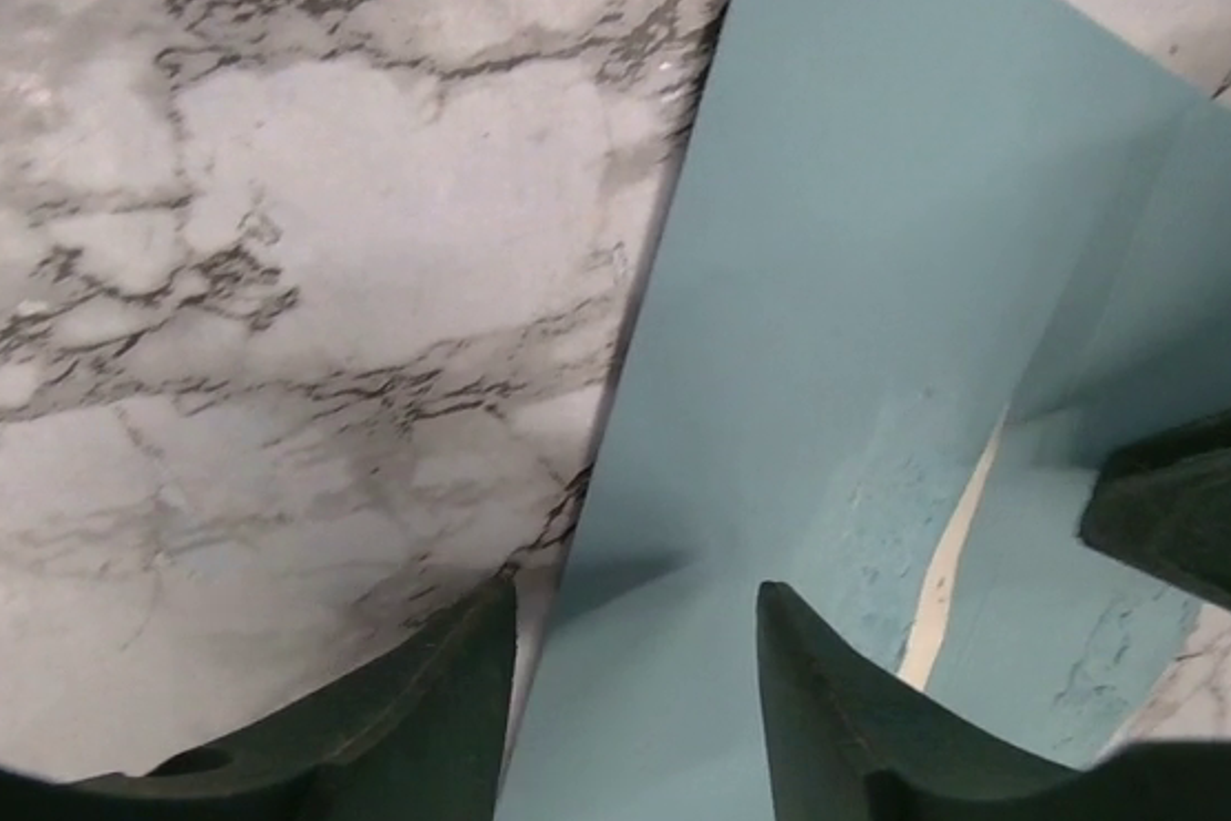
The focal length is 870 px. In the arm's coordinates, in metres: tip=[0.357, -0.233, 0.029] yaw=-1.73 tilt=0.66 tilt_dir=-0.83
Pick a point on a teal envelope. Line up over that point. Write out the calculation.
Teal envelope: at (959, 215)
Spot straight below the gripper: (607, 571)
Gap right in the picture ~ 0.072 m
Gap up in the picture ~ 0.060 m
Picture right, in the arm's axes = (cos(yaw), sin(yaw)) = (cos(-1.73), sin(-1.73)) = (-0.159, -0.987)
Picture up, in the arm's axes = (-sin(yaw), cos(yaw)) = (0.987, -0.159)
Move = gap right * picture right + gap up * picture up = 0.072 * (-0.159, -0.987) + 0.060 * (0.987, -0.159) = (0.048, -0.081) m
Goal = tip + move = (0.357, -0.233) + (0.048, -0.081) = (0.405, -0.314) m
Distance to move = sqrt(0.048**2 + (-0.081)**2) = 0.094 m
Lined up before the move (within 0.02 m)? 0.094 >= 0.02, so no
